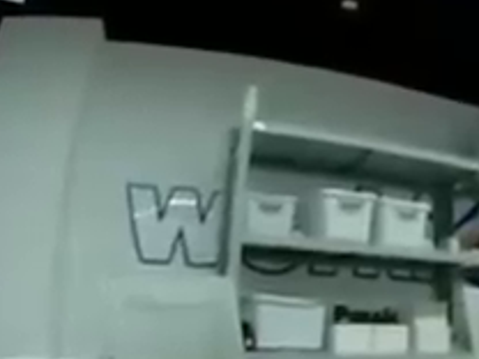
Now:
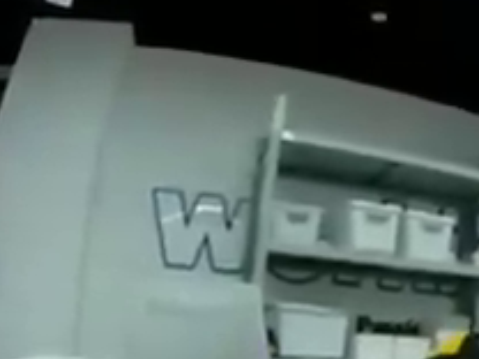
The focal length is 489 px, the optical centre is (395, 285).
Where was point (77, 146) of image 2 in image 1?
[49, 144]
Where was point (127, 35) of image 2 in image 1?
[98, 30]
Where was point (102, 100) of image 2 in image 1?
[73, 96]
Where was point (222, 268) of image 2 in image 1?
[197, 262]
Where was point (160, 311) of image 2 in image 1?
[135, 308]
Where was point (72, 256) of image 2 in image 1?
[47, 256]
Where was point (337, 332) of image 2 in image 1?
[315, 323]
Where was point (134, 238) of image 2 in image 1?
[109, 235]
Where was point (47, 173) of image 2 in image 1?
[20, 173]
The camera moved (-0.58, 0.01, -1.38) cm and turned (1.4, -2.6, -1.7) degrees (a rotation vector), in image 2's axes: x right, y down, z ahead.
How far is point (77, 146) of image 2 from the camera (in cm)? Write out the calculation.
Same point in image 1: (49, 144)
Lens distortion: too large to triangulate
Depth ≈ 232.4 cm
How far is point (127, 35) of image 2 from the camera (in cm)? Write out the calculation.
Same point in image 1: (98, 30)
Lens distortion: too large to triangulate
Depth ≈ 248.4 cm
